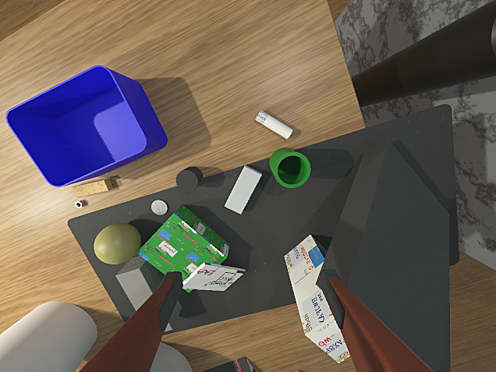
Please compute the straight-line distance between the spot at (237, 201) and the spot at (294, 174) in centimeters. 8.7 cm
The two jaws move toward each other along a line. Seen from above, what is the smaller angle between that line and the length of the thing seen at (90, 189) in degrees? 11°
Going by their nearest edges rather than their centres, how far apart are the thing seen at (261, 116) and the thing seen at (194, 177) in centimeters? 10.3 cm
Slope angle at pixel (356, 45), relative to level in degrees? 90°
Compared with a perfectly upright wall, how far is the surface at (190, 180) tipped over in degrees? 90°
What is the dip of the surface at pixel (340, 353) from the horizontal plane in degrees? 0°
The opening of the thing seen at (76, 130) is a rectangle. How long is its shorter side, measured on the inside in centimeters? 9.0 cm
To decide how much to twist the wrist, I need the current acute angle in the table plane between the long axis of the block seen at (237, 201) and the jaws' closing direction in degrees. 62°
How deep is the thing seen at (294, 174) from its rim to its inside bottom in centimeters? 6.2 cm
